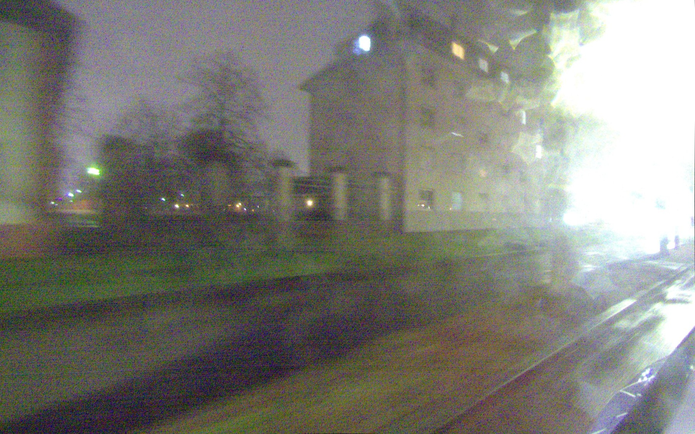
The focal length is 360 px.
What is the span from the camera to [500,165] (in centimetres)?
3057

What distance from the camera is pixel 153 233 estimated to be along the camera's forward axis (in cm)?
1319

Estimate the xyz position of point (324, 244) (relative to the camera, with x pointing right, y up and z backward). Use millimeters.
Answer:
(-691, -1152, -13706)

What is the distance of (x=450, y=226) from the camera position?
2580cm

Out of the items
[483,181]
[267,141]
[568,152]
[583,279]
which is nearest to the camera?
[568,152]

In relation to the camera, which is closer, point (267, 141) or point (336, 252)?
point (336, 252)

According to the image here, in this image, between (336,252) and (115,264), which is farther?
(336,252)

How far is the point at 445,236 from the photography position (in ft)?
63.0

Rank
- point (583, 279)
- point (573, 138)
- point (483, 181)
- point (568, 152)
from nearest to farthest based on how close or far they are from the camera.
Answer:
1. point (568, 152)
2. point (573, 138)
3. point (583, 279)
4. point (483, 181)

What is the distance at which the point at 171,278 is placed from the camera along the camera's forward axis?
6.81 metres

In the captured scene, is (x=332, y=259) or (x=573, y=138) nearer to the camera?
(x=573, y=138)

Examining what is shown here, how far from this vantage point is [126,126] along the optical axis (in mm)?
31738

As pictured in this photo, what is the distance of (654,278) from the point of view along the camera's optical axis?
812 centimetres

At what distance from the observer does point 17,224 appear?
35.7ft

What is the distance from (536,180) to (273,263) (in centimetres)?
3360

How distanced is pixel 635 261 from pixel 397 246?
7.32 metres

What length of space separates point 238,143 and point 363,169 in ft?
46.6

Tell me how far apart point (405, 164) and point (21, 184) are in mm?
18175

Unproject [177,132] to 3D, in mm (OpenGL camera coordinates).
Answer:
(-15001, 7070, -32624)

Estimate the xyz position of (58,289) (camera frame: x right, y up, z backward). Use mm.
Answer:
(-4568, -1193, -5780)

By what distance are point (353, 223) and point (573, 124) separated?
14.2m

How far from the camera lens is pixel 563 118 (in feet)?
19.7

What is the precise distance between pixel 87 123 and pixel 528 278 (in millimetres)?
30893
